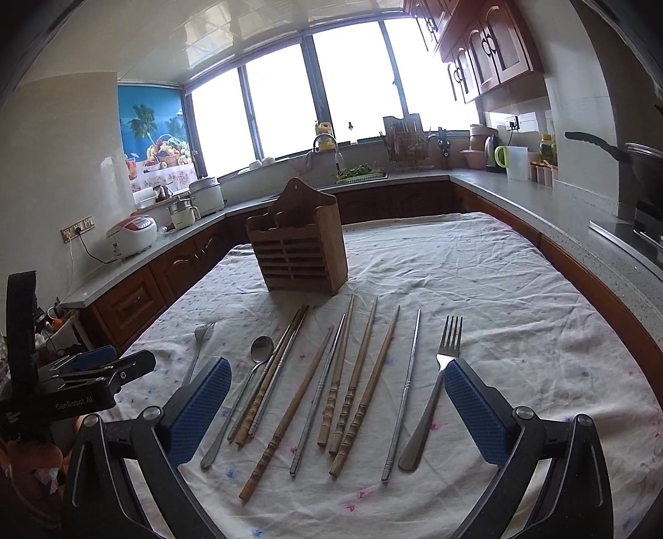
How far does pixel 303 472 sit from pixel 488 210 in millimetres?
853

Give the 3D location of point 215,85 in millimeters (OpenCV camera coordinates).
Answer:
(-1192, -1949, 1708)

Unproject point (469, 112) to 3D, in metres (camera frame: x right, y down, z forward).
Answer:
(1.061, -1.379, 1.492)

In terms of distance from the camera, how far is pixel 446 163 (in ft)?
4.77

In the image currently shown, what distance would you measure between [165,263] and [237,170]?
1.41 meters

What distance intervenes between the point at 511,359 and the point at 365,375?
153 millimetres

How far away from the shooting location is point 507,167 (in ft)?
2.82

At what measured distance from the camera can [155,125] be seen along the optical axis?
146.9cm

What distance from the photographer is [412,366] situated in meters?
0.24

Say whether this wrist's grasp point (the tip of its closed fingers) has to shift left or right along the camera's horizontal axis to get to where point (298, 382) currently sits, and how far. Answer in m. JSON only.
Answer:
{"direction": "left", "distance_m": 0.041}

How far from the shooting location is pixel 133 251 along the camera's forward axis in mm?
1067

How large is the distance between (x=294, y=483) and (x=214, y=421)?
0.11 m

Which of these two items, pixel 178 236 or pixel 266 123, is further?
pixel 266 123

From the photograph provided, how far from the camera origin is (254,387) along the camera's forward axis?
253 millimetres

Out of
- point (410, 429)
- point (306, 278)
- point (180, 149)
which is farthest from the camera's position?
point (180, 149)

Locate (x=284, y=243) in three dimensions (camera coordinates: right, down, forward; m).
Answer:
(-0.082, -0.065, 0.390)

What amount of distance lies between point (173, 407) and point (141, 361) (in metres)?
0.12

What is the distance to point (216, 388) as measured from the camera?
8.8 cm

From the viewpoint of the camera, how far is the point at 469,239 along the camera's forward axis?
490 millimetres

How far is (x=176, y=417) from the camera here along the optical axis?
0.199ft

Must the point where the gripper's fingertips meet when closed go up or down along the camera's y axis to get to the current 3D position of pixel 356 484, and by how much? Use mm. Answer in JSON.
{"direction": "down", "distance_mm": 108}

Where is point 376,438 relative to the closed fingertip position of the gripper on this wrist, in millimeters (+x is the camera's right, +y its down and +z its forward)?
(30, 87, 48)

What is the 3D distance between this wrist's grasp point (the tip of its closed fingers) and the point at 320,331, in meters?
0.20

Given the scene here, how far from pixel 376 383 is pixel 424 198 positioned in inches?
49.81

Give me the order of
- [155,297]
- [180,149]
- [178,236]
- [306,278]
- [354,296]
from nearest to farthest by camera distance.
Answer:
[354,296] < [306,278] < [155,297] < [178,236] < [180,149]

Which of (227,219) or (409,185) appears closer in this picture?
(409,185)

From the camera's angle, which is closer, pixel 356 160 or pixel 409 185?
pixel 409 185
